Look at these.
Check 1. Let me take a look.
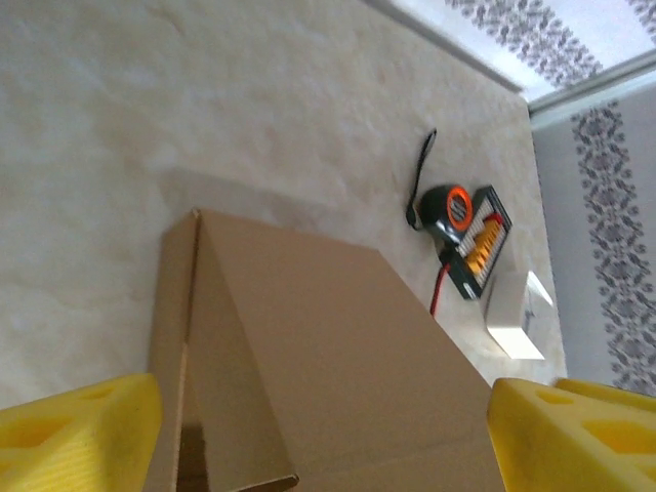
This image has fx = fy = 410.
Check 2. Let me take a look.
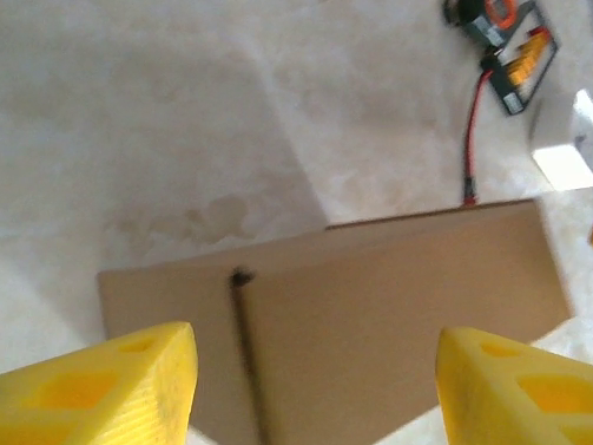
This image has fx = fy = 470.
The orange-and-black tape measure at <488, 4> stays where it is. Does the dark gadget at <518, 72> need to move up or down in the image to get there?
up
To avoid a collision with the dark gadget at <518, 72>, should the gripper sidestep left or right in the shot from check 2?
left
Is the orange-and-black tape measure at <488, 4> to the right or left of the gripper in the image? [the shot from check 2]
right
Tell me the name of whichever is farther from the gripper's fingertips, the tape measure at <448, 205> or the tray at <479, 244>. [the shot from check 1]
tray
